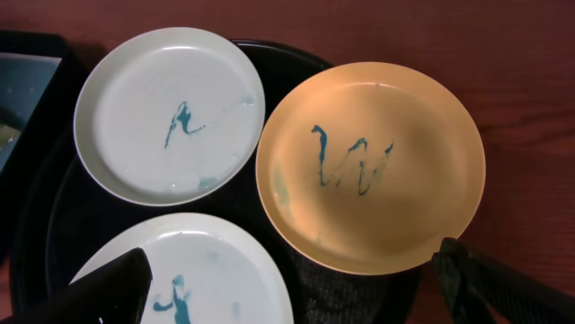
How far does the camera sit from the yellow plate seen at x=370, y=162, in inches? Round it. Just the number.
10

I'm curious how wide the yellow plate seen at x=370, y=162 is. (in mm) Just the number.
185

